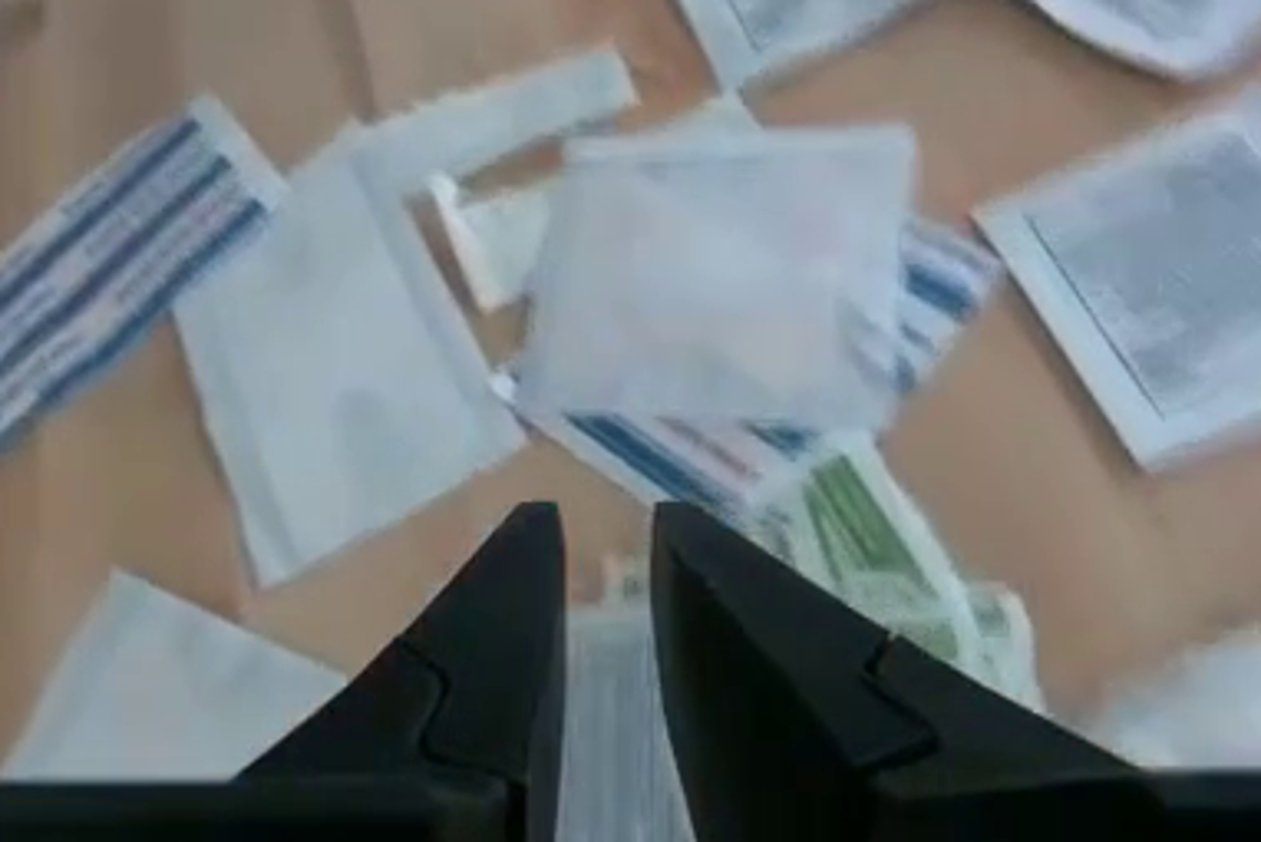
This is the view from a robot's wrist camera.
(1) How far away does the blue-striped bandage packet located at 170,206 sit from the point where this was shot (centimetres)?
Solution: I'd say 24.4 centimetres.
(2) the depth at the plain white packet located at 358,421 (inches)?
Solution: It's about 7.9 inches away.
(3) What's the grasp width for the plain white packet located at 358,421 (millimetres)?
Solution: Approximately 54 millimetres.
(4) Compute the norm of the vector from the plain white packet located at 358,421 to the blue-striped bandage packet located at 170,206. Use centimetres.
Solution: About 8.1 centimetres apart.
